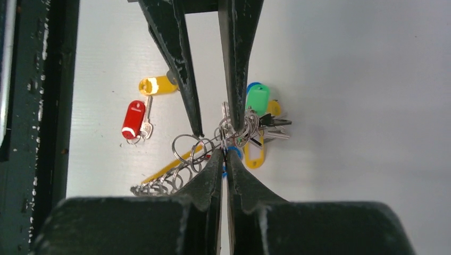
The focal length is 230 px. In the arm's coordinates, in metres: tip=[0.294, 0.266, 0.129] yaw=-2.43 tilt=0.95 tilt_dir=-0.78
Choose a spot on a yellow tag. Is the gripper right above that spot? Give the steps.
Yellow tag: at (254, 161)
Spot straight below the gripper: (237, 147)
Gap right in the image ≈ 0.020 m
Gap up in the image ≈ -0.016 m
Image right, in the arm's axes = (cos(yaw), sin(yaw)) = (cos(-2.43), sin(-2.43)) = (-0.757, -0.653)
Image up, in the arm's axes = (-sin(yaw), cos(yaw)) = (0.653, -0.757)
Move = gap right · image right + gap up · image up = 0.020 · (-0.757, -0.653) + (-0.016) · (0.653, -0.757) = (-0.026, -0.001) m
Target = tip + move = (0.294, 0.266) + (-0.026, -0.001) = (0.268, 0.265) m
Length of the move = √((-0.026)² + (-0.001)²) = 0.026 m
Lined up (within 0.02 m)? 0.026 ≥ 0.02, so no
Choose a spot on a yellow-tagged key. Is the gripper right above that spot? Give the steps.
Yellow-tagged key: at (154, 85)
Spot straight below the gripper: (237, 147)
Gap right in the image ≈ -0.099 m
Gap up in the image ≈ 0.076 m
Image right, in the arm's axes = (cos(yaw), sin(yaw)) = (cos(-2.43), sin(-2.43)) = (-0.757, -0.653)
Image up, in the arm's axes = (-sin(yaw), cos(yaw)) = (0.653, -0.757)
Move = gap right · image right + gap up · image up = -0.099 · (-0.757, -0.653) + 0.076 · (0.653, -0.757) = (0.125, 0.007) m
Target = tip + move = (0.294, 0.266) + (0.125, 0.007) = (0.419, 0.273) m
Length of the move = √(0.125² + 0.007²) = 0.125 m
Lined up (within 0.02 m)? 0.125 ≥ 0.02, so no
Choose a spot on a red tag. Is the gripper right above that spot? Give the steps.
Red tag: at (136, 107)
Spot straight below the gripper: (237, 147)
Gap right in the image ≈ -0.121 m
Gap up in the image ≈ 0.049 m
Image right, in the arm's axes = (cos(yaw), sin(yaw)) = (cos(-2.43), sin(-2.43)) = (-0.757, -0.653)
Image up, in the arm's axes = (-sin(yaw), cos(yaw)) = (0.653, -0.757)
Move = gap right · image right + gap up · image up = -0.121 · (-0.757, -0.653) + 0.049 · (0.653, -0.757) = (0.124, 0.042) m
Target = tip + move = (0.294, 0.266) + (0.124, 0.042) = (0.418, 0.308) m
Length of the move = √(0.124² + 0.042²) = 0.131 m
Lined up (within 0.02 m)? 0.131 ≥ 0.02, so no
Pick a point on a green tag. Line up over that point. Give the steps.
Green tag: at (259, 92)
Spot straight below the gripper: (237, 147)
Gap right in the image ≈ 0.027 m
Gap up in the image ≈ 0.063 m
Image right, in the arm's axes = (cos(yaw), sin(yaw)) = (cos(-2.43), sin(-2.43)) = (-0.757, -0.653)
Image up, in the arm's axes = (-sin(yaw), cos(yaw)) = (0.653, -0.757)
Move = gap right · image right + gap up · image up = 0.027 · (-0.757, -0.653) + 0.063 · (0.653, -0.757) = (0.021, -0.065) m
Target = tip + move = (0.294, 0.266) + (0.021, -0.065) = (0.315, 0.201) m
Length of the move = √(0.021² + (-0.065)²) = 0.068 m
Lined up to begin with (within 0.02 m)? 0.068 ≥ 0.02, so no
